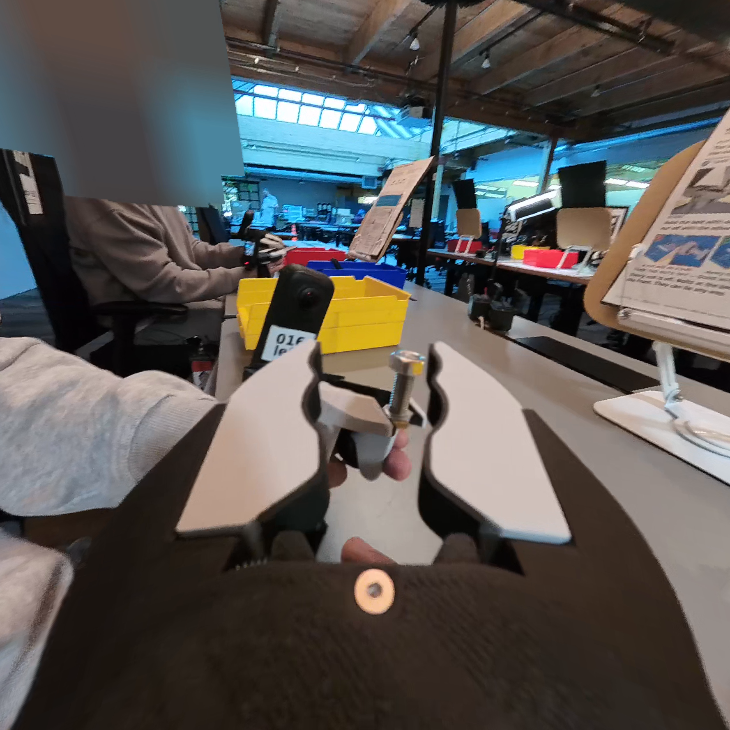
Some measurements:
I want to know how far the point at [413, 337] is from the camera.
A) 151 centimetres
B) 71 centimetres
B)
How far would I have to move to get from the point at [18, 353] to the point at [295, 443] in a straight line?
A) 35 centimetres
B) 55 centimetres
A)
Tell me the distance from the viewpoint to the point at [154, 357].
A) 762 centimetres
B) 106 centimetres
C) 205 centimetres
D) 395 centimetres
B)
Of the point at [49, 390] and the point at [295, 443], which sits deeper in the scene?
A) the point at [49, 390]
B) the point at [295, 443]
A)
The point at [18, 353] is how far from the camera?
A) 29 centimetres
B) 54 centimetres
A)
